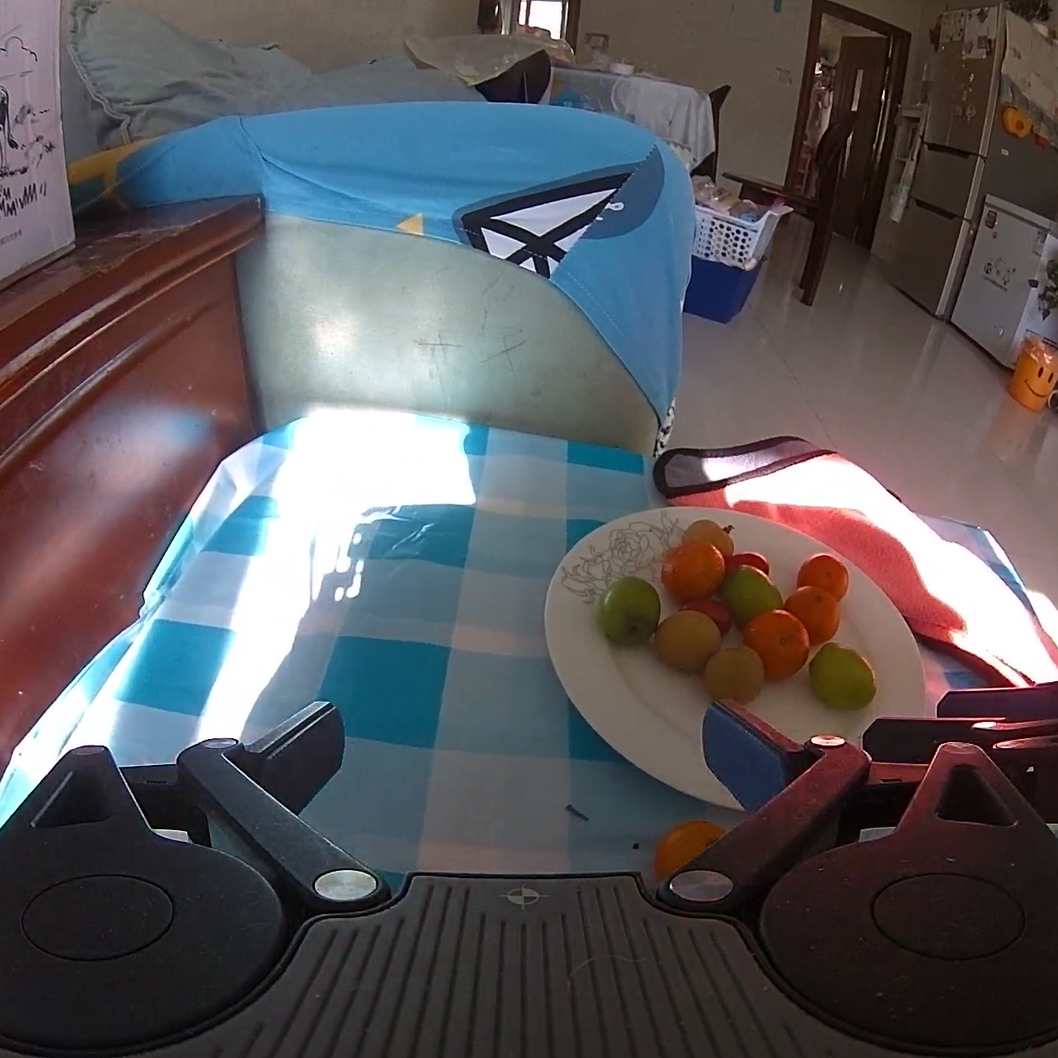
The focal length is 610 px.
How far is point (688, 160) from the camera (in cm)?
135.2
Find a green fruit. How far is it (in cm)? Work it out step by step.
Location: (630, 604)
Endpoints: (628, 576), (628, 644)
Size in pixels = 644 - 576 = 68 px
Real size ≈ 3.2 cm
Depth = focal length * real size / size in pixels = 610 * 3.2 / 68 = 28.7 cm
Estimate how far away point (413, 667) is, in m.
0.274
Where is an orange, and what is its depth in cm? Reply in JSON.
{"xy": [775, 633], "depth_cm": 26.6}
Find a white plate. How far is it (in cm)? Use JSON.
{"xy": [644, 706], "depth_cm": 25.7}
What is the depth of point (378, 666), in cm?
27.2
